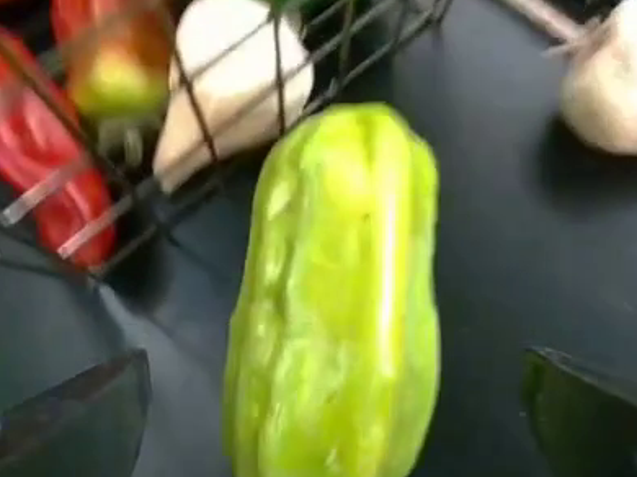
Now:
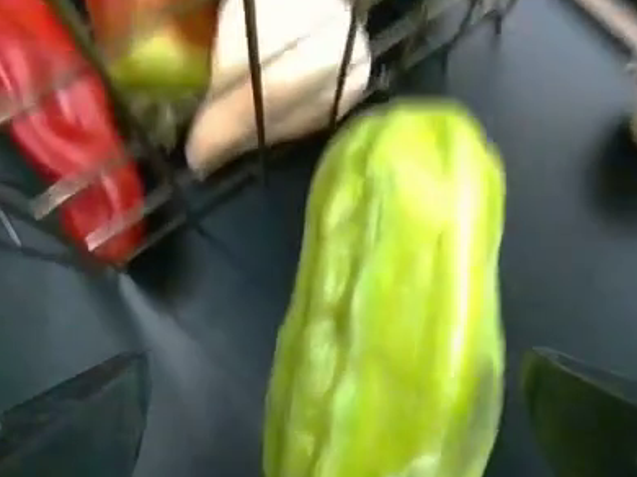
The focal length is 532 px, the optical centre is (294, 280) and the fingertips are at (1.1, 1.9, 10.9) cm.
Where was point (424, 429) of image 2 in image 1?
[358, 394]
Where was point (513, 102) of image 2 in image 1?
[459, 99]
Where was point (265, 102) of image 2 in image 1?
[209, 114]
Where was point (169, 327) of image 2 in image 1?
[147, 330]
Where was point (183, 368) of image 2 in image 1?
[164, 367]
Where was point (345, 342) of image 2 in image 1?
[283, 319]
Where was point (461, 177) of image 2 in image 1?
[384, 163]
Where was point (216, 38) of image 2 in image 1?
[170, 61]
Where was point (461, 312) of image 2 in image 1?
[387, 285]
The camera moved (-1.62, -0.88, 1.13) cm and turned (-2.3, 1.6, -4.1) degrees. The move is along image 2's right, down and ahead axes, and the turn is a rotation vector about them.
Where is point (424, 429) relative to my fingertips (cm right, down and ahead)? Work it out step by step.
In image 1: (358, 394)
Lens distortion: small
Corrected for the turn = (358, 394) rotated by (2.3, -1.6, 4.1) degrees = (335, 375)
Parallax in x = 335 - 424 = -89 px
Pixels from centre = 335 - 294 = 41 px
Depth = (focal length * move right - pixels from centre * move ahead) / parallax = (532 * (-1.62) - 41 * 1.13) / (-89) = (-861.84 - 46.33) / (-89) = -908.17 / (-89) = 10.2 cm
Right of the camera = (x - centre x) * depth / focal length = (424 - 294) * 10.2 / 532 = 2.5 cm
Down from the camera = (y - centre y) * depth / focal length = (429 - 280) * 10.2 / 532 = 2.9 cm
Offset = (right, down, depth) - fingertips = (2.5, 2.9, 10.2) - (1.1, 1.9, 10.9) = (1.4, 1.0, -0.7) cm
Between the fingers? yes
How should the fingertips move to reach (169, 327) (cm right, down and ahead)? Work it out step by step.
In image 1: (147, 330)
Lens distortion: small
Corrected for the turn = (147, 330) rotated by (2.3, -1.6, 4.1) degrees = (129, 298)
Parallax in x = 129 - 169 = -40 px
Pixels from centre = 129 - 294 = -165 px
Depth = (focal length * move right - pixels from centre * move ahead) / parallax = (532 * (-1.62) - (-165) * 1.13) / (-40) = (-861.84 - (-186.45)) / (-40) = -675.39 / (-40) = 16.9 cm
Right of the camera = (x - centre x) * depth / focal length = (169 - 294) * 16.9 / 532 = -4.0 cm
Down from the camera = (y - centre y) * depth / focal length = (327 - 280) * 16.9 / 532 = 1.5 cm
Offset = (right, down, depth) - fingertips = (-4.0, 1.5, 16.9) - (1.1, 1.9, 10.9) = (-5.1, -0.4, 6.0) cm
Between the fingers? no
